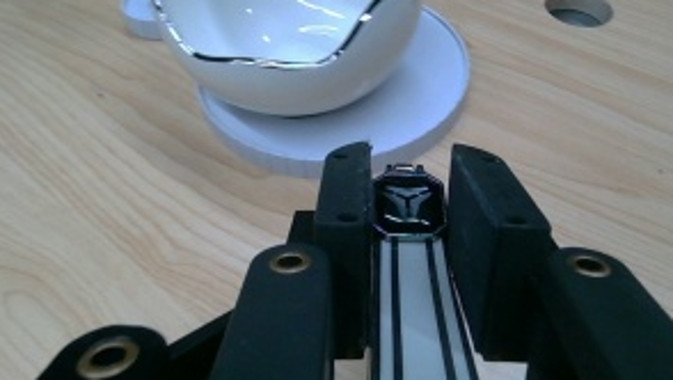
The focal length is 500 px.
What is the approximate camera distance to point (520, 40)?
333mm

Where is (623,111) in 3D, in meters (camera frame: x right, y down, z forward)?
(0.174, -0.048, 0.287)

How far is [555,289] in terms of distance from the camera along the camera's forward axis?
66mm

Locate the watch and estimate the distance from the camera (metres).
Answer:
(408, 207), 0.110 metres

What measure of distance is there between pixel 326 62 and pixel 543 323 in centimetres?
16.8

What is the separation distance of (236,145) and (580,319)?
0.24 metres

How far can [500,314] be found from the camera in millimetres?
77

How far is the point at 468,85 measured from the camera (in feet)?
1.01

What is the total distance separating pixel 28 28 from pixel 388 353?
403mm

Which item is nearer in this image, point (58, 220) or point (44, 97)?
point (58, 220)

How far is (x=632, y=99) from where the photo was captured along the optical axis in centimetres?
29.2

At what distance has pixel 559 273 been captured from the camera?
6.7 cm

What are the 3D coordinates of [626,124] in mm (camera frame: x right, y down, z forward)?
(171, -38, 280)

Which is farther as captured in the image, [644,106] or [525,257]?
[644,106]

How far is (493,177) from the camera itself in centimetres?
8.8

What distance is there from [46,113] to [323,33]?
177 millimetres

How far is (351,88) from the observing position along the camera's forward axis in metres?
0.24

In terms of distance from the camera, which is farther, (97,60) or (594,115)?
(97,60)
